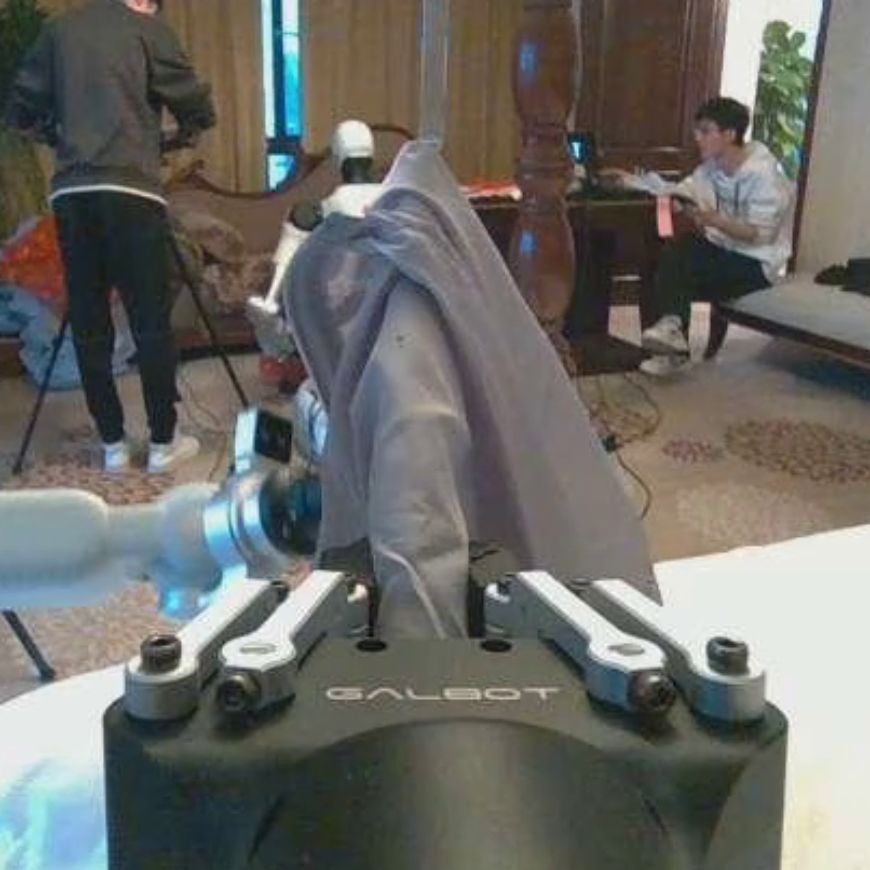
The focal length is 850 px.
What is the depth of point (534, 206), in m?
1.023
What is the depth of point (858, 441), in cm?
307.9
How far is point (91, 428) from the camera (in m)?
3.182
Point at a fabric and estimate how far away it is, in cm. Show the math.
Pixel: (102, 72)
Edges: (56, 20), (158, 186)
Size in the image = sqrt((158 - 56)**2 + (186 - 20)**2) = 195 px
Real size ~ 56.7 cm
Distance from the camera = focal length * real size / size in the image = 850 * 56.7 / 195 = 247.2 cm
